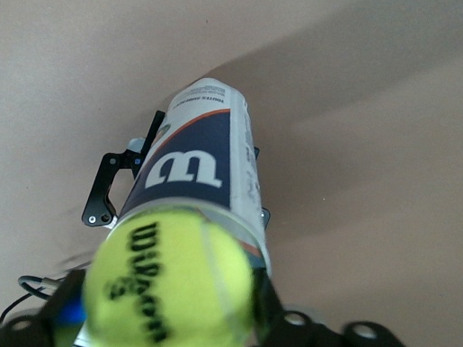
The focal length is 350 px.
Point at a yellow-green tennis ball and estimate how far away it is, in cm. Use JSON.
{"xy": [167, 289], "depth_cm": 11.5}
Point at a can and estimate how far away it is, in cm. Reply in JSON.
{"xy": [200, 165], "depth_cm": 16.4}
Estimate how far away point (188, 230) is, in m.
0.13
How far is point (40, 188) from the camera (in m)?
0.41
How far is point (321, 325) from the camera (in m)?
0.11
